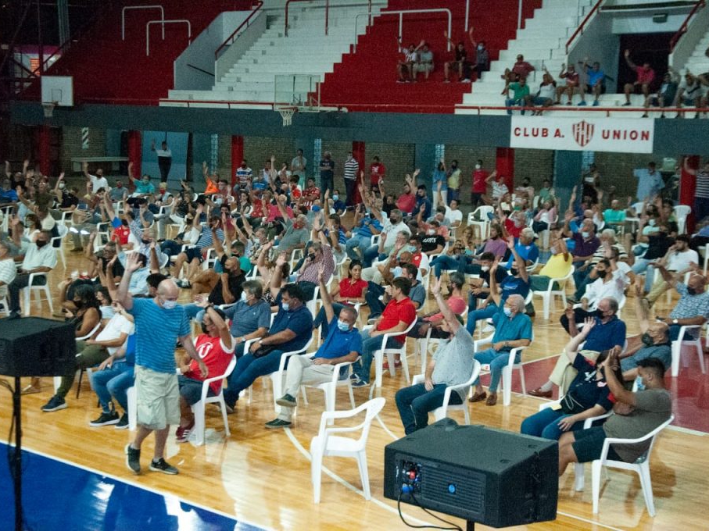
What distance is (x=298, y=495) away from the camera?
7023 millimetres

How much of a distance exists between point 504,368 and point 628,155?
54.4 feet

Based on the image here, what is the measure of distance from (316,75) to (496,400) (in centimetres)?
1673

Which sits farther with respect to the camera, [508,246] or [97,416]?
[508,246]

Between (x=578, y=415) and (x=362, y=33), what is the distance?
20871 millimetres

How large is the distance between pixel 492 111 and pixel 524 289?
10.5 m

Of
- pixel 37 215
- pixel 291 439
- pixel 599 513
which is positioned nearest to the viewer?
pixel 599 513

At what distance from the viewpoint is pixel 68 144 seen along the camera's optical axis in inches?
1297

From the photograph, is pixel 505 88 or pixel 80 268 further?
pixel 505 88

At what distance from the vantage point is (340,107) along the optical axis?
76.4ft

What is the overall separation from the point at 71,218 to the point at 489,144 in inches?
345

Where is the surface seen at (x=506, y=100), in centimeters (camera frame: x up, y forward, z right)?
(351, 2105, 322)

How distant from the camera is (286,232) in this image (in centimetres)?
1456

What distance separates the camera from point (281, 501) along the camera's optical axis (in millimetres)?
6901

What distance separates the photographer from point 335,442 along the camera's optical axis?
7168mm

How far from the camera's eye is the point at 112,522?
6516 mm

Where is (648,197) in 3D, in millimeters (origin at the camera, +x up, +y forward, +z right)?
(1308, 18964, 5622)

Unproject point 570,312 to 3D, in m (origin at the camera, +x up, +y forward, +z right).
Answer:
(-0.43, 9.05, 1.97)

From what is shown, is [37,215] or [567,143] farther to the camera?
[567,143]

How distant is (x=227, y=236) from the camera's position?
13.8 m

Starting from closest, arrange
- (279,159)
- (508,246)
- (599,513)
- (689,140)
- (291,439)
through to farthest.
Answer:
(599,513) < (291,439) < (508,246) < (689,140) < (279,159)

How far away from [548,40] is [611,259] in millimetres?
13259

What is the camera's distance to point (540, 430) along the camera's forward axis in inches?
289
